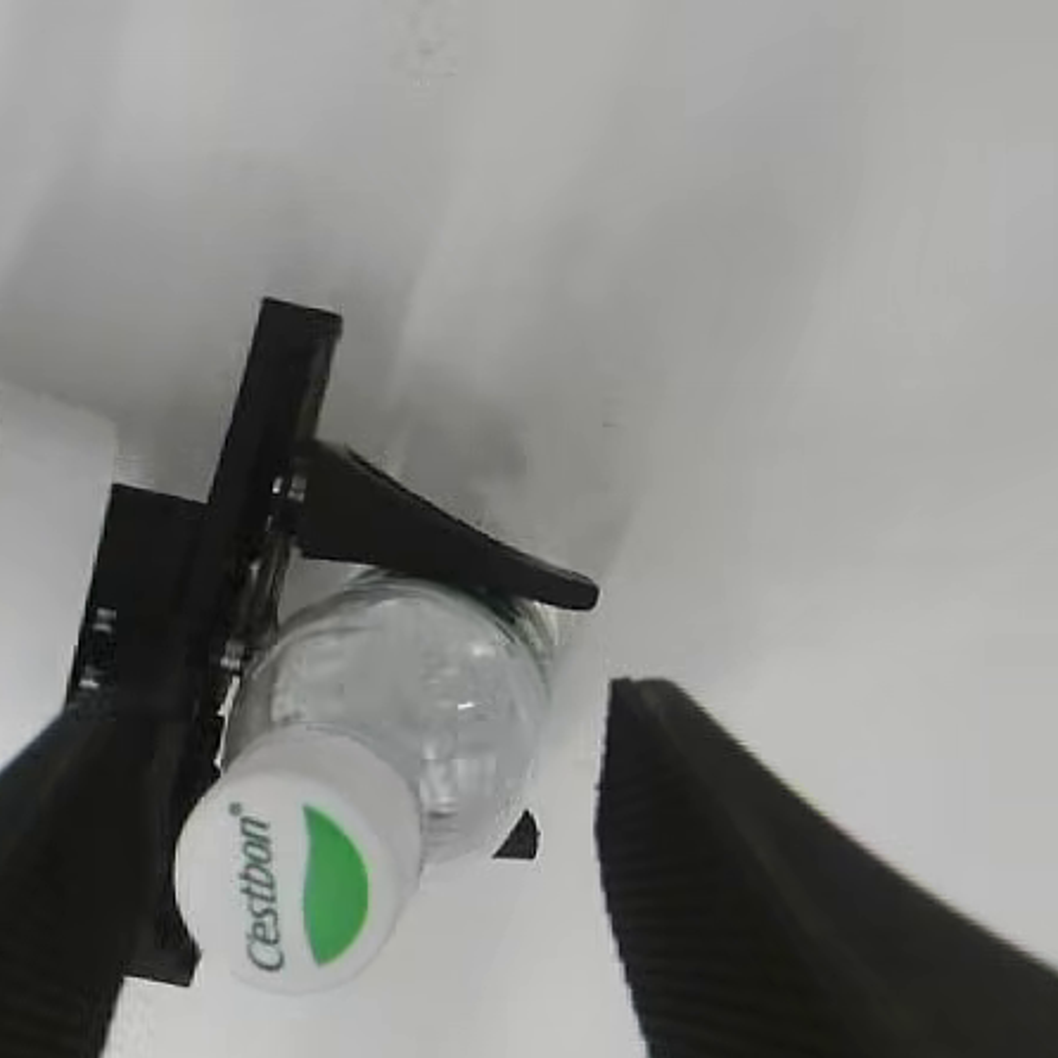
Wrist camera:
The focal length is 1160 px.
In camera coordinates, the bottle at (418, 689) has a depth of 8.2 inches.
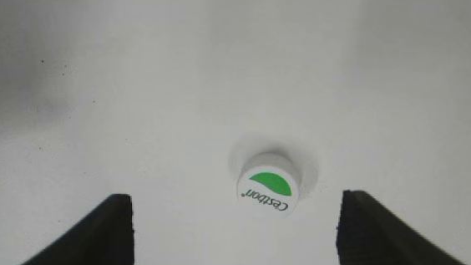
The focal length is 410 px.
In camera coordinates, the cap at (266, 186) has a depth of 7.4 inches.
